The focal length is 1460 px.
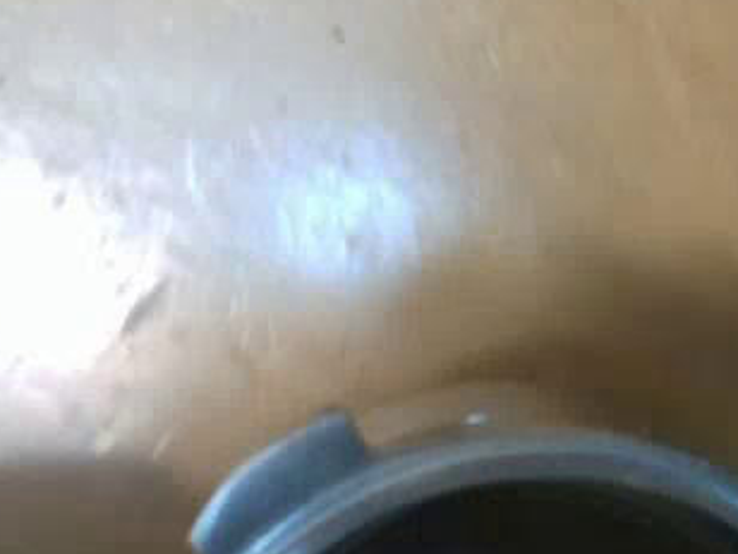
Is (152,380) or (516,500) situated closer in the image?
(516,500)

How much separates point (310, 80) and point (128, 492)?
0.155ft

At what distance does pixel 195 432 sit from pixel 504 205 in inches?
1.57

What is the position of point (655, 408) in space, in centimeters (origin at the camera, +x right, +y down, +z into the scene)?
(2.9, 1.3, 14.7)

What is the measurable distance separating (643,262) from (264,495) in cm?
5.3

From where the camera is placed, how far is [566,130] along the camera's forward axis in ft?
0.467

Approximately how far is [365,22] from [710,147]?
3.5 centimetres

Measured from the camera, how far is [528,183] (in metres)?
0.144

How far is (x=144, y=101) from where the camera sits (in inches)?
5.80

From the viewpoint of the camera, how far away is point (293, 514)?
105 mm

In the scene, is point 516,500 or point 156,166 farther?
point 156,166

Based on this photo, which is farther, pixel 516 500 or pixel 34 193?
pixel 34 193

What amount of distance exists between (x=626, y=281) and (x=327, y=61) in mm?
36

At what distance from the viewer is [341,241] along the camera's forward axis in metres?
0.147

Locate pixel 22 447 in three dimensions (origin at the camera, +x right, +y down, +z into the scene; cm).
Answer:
(-3.6, 1.8, 15.6)

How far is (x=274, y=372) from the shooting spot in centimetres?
15.1

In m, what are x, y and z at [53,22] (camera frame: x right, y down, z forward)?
(-0.030, -0.024, 0.147)

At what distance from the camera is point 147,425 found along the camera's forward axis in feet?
0.505

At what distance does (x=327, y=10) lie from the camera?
143mm

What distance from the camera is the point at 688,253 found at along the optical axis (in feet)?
0.469
